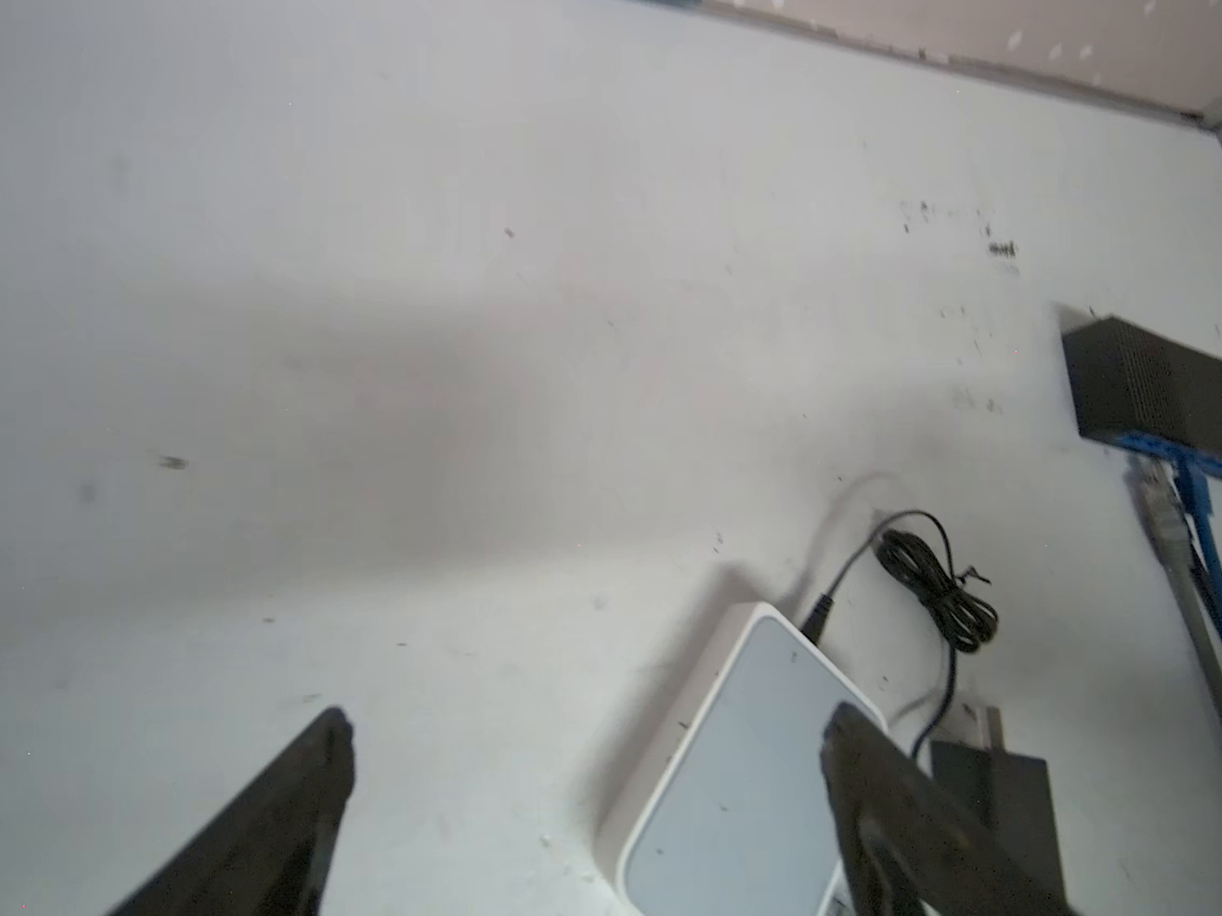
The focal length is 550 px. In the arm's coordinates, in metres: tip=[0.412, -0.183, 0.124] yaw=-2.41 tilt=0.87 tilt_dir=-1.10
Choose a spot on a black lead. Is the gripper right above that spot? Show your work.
Black lead: pixel (931, 583)
Spot straight below the gripper: (487, 687)
Offset right in the picture ≈ 0.195 m
Offset up in the picture ≈ 0.036 m
Picture right, in the arm's axes = (cos(yaw), sin(yaw)) = (cos(-2.41), sin(-2.41)) = (-0.744, -0.668)
Picture up, in the arm's axes = (-sin(yaw), cos(yaw)) = (0.668, -0.744)
Move = offset right · picture right + offset up · picture up = 0.195 · (-0.744, -0.668) + 0.036 · (0.668, -0.744) = (-0.121, -0.157) m
Goal = tip + move = (0.412, -0.183) + (-0.121, -0.157) = (0.291, -0.340) m
Distance to move = √((-0.121)² + (-0.157)²) = 0.198 m
Lined up (within 0.02 m)? 0.198 ≥ 0.02, so no
